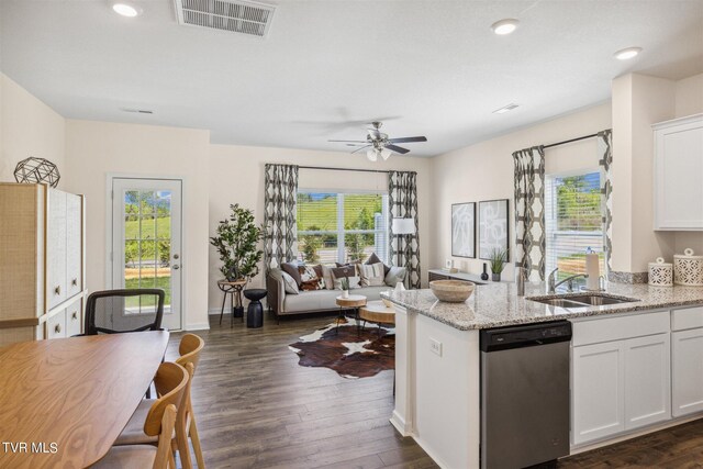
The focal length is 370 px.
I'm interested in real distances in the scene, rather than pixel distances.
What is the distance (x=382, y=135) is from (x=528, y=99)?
1765 millimetres

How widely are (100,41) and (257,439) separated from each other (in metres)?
3.09

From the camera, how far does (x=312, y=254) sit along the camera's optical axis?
669 centimetres

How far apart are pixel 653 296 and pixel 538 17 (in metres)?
2.17

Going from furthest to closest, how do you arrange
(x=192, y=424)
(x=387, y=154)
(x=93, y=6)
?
(x=387, y=154)
(x=93, y=6)
(x=192, y=424)

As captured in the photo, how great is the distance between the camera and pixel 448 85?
3.54 m

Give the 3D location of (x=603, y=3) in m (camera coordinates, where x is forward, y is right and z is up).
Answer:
(2.26, 1.56, 1.43)

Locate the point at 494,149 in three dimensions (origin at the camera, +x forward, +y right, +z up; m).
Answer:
(5.70, 2.24, 1.32)

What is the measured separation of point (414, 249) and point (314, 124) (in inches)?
130

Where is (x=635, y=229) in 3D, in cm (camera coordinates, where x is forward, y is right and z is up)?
(325, 252, 5)

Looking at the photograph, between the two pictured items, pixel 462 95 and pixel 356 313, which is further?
pixel 356 313

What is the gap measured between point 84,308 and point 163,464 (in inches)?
135

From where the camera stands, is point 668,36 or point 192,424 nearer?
point 192,424

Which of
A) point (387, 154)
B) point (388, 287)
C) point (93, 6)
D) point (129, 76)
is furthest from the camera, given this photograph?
point (388, 287)

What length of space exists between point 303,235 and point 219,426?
423cm

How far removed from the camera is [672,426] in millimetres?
2617

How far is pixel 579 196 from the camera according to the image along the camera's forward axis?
450 cm

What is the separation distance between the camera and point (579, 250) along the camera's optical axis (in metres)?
4.48

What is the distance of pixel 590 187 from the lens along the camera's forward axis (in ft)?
14.3

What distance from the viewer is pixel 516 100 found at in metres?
3.96

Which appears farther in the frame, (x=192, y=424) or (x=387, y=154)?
(x=387, y=154)

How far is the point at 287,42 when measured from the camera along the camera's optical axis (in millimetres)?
2709

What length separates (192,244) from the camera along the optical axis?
5.13 meters
